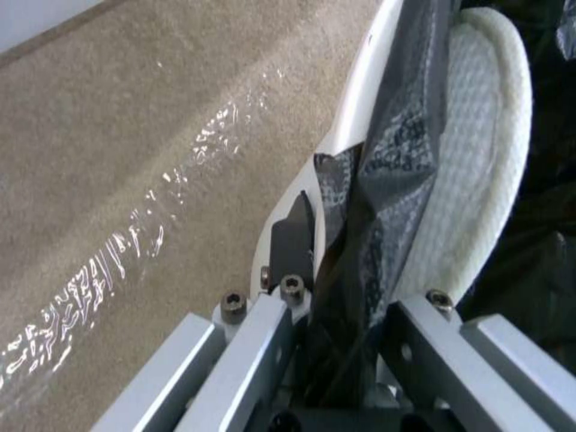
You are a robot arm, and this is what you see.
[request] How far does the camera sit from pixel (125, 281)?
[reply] around 30.5cm
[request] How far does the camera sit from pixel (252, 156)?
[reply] around 40.1cm
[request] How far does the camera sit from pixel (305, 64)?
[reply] around 48.0cm
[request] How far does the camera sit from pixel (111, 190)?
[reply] around 31.7cm
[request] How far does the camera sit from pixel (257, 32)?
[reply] around 45.0cm
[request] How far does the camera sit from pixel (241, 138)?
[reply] around 40.1cm
